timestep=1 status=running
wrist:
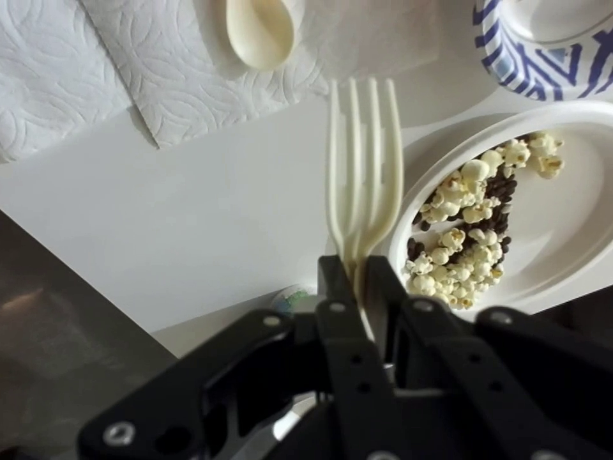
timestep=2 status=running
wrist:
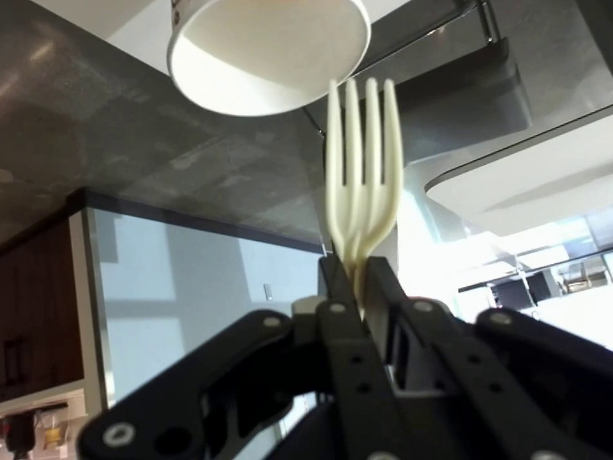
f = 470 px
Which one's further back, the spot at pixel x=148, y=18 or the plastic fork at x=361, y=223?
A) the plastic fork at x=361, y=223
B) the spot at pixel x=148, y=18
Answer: B)
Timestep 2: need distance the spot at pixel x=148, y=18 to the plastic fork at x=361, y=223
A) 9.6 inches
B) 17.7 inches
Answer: A)
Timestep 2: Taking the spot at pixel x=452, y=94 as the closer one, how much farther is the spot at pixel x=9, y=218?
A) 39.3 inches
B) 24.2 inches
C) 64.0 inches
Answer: A)
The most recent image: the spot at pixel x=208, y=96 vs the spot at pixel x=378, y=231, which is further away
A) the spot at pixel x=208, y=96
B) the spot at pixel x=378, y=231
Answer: A)
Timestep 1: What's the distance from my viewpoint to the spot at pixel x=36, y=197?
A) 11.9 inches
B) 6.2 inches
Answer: A)
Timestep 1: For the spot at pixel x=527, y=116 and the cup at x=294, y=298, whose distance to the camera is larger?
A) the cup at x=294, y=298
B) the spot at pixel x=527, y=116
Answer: A)
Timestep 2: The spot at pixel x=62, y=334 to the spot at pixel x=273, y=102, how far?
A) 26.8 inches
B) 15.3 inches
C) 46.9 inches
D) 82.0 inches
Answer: D)
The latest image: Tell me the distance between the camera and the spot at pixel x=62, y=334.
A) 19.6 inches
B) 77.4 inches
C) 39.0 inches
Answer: B)
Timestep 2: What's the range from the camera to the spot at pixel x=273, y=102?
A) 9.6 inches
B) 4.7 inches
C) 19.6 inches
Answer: A)
